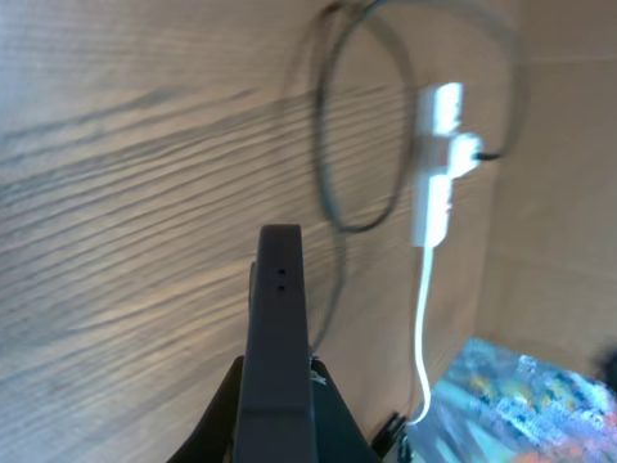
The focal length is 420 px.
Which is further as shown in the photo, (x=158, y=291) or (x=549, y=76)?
(x=549, y=76)

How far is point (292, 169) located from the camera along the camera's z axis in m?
0.340

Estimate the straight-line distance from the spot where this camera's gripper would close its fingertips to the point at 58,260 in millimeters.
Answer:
165

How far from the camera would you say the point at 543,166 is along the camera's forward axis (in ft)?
2.663

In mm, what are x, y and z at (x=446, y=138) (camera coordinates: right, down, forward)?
(162, -110, 501)

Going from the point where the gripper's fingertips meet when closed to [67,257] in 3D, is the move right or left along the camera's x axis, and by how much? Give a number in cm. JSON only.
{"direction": "left", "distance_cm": 11.9}

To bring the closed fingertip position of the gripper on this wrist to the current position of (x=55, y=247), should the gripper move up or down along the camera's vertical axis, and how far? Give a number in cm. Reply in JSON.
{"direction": "up", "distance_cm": 2.6}

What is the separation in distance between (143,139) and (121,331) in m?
0.113

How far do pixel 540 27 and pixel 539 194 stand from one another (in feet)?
0.989

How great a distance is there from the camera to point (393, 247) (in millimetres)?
530

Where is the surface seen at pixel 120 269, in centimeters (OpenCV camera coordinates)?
(-10.9, 2.2, 23.5)

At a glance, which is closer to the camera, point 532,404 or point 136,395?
point 136,395

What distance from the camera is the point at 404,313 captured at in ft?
1.982

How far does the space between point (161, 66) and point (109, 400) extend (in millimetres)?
200

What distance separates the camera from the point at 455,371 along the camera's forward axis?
1.065 m

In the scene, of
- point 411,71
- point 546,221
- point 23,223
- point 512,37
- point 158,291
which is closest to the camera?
point 23,223

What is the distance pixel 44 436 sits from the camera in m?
0.217

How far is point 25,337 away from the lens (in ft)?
0.653

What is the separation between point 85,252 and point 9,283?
3.8 cm

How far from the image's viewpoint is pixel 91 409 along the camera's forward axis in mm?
237

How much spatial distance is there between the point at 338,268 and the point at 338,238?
3.3 cm

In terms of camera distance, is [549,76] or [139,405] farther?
[549,76]

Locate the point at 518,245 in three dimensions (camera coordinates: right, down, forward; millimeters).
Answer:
(427, 28, 874)

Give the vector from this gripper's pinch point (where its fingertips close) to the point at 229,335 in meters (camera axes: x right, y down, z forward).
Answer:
(-0.055, 0.046, 0.225)

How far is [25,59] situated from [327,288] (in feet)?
1.025

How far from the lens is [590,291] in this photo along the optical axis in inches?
32.09

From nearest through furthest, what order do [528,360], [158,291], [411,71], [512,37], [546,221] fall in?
1. [158,291]
2. [411,71]
3. [512,37]
4. [546,221]
5. [528,360]
